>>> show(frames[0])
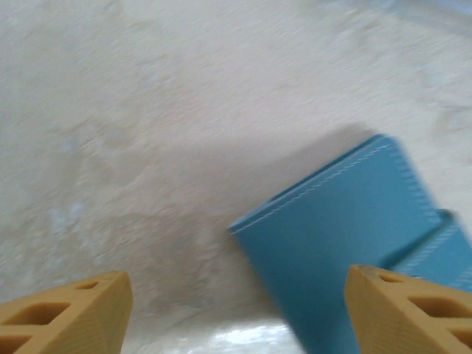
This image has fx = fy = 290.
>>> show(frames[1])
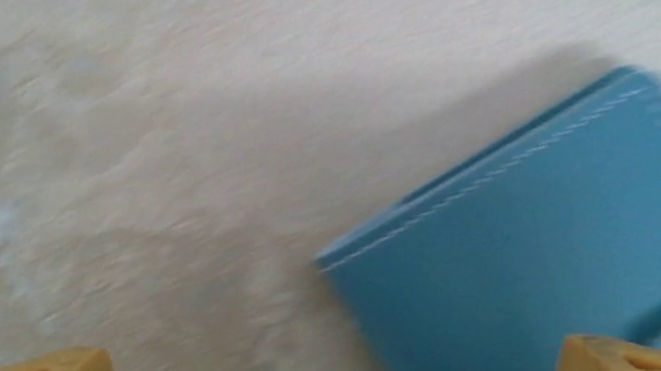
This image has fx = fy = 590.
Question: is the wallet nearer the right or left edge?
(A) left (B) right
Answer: B

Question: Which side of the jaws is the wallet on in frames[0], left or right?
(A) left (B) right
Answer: B

